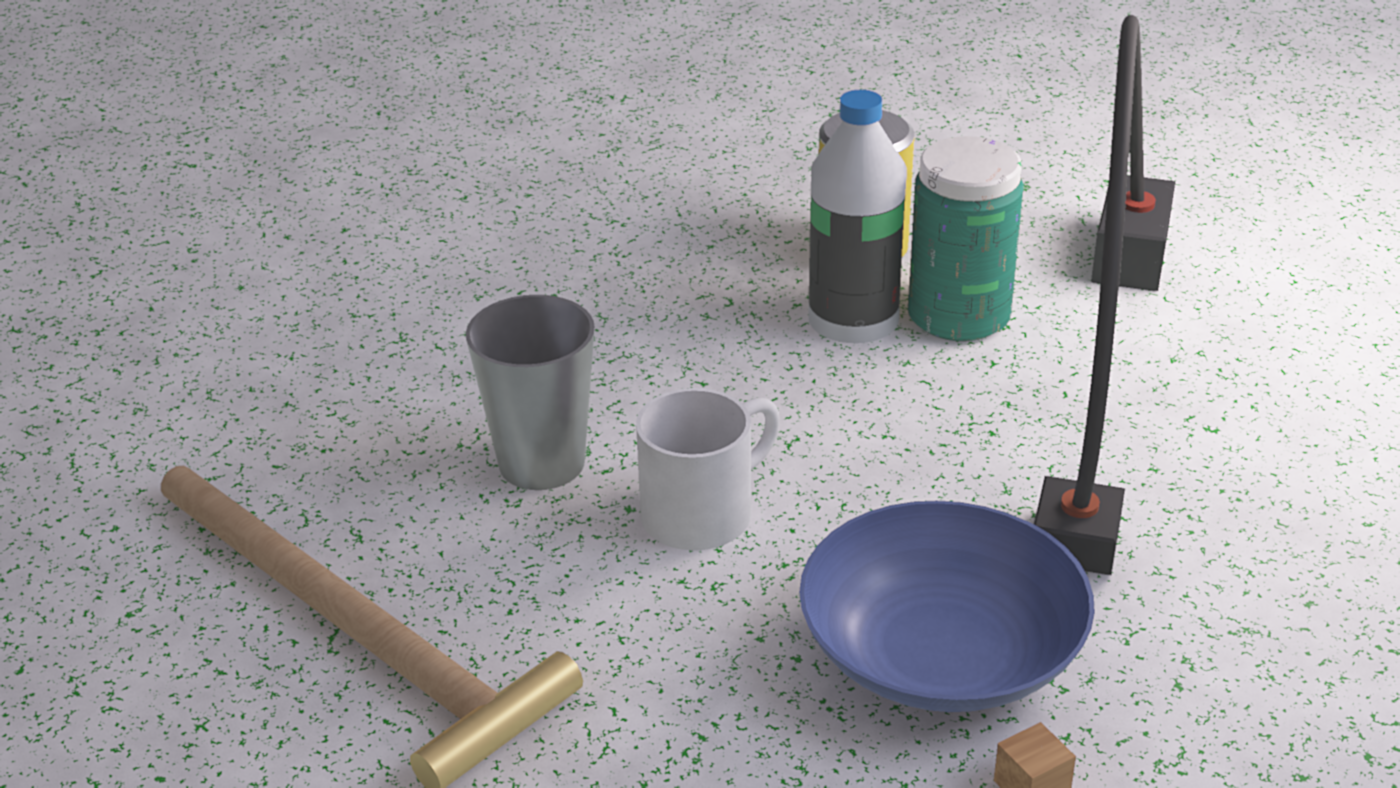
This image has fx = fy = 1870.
Q1. Which is nearer in depth, the bottle seen at (856, 227) or the hammer seen at (387, 639)?
A1. the hammer

Q2. How distant is the cup seen at (535, 395) from the hammer seen at (387, 639)?
A2. 0.6ft

Q3. Please estimate how far the surface at (954, 73) lies from the bottle seen at (856, 227).
A3. 1.5ft

